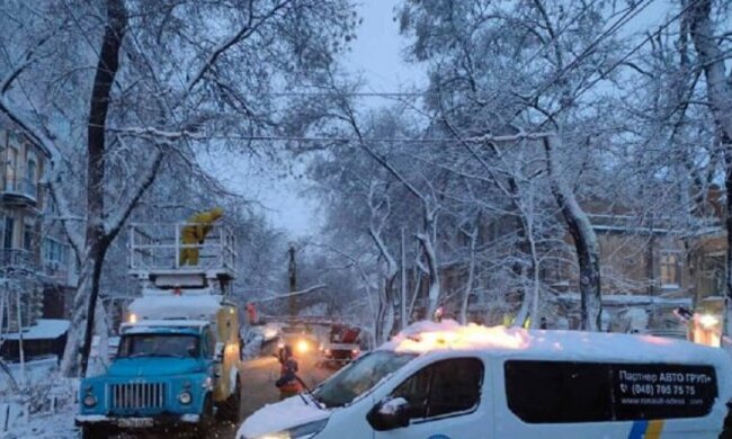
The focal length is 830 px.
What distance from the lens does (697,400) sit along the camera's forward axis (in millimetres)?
8758

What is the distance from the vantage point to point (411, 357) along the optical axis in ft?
27.4

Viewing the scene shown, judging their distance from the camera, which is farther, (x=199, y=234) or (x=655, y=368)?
(x=199, y=234)

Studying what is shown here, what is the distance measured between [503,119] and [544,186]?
3.51 m

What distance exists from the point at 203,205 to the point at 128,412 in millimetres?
9752

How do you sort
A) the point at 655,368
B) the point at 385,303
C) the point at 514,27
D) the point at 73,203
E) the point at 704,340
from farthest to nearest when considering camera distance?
the point at 385,303 → the point at 73,203 → the point at 514,27 → the point at 704,340 → the point at 655,368

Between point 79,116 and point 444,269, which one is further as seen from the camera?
point 444,269

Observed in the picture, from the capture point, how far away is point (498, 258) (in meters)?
31.8

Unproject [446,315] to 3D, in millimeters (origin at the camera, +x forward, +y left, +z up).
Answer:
(41625, -4029, -4818)

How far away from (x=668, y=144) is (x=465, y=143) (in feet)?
32.2

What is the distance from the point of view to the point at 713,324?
16.5 m

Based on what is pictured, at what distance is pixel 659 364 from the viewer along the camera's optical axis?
340 inches

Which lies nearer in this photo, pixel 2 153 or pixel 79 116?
pixel 79 116

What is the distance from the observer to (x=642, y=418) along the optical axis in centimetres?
845

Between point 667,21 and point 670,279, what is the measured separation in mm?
34041

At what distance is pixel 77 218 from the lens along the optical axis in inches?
891

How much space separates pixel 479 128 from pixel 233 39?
21.6 ft

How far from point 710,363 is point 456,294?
3269cm

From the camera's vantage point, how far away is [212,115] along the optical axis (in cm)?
2100

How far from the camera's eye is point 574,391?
8.27m

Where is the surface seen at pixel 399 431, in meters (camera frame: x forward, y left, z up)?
(7.69, -0.31, -1.96)

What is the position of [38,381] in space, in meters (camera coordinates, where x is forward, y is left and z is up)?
(20.02, 7.87, -3.89)

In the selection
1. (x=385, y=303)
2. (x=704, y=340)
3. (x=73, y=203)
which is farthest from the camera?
(x=385, y=303)
